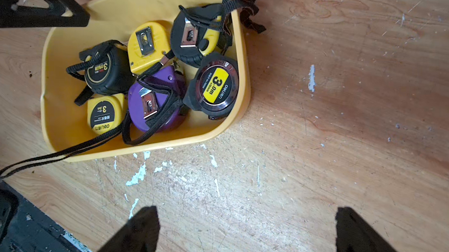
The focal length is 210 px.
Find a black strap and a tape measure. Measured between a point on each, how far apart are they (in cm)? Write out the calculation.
Black strap: pixel (99, 140), depth ~ 24.4 cm
Tape measure: pixel (213, 87), depth ~ 20.8 cm
Difference in the image plane ~ 14.7 cm
Depth difference = 24.4 - 20.8 = 3.6 cm
Distance = sqrt(difference in the image plane**2 + depth difference**2) = sqrt(14.7**2 + 3.6**2) = 15.1 cm
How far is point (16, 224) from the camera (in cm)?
32.5
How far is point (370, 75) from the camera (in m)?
0.217
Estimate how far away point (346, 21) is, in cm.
22.9
